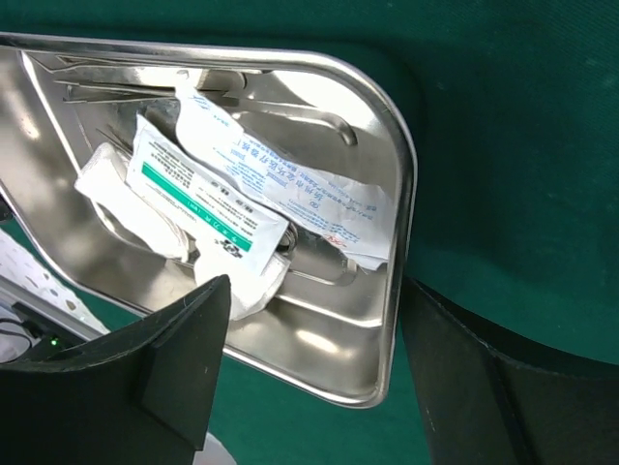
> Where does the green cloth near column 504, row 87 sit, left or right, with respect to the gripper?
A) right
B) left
A
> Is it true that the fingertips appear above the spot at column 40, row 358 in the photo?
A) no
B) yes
B
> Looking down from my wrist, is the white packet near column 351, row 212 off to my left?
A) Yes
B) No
B
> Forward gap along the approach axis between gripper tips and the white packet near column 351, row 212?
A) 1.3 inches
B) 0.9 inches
B
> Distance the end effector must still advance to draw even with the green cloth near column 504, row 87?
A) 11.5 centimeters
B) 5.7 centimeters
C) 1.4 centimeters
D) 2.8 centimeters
D
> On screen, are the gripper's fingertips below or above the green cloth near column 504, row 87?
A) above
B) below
B
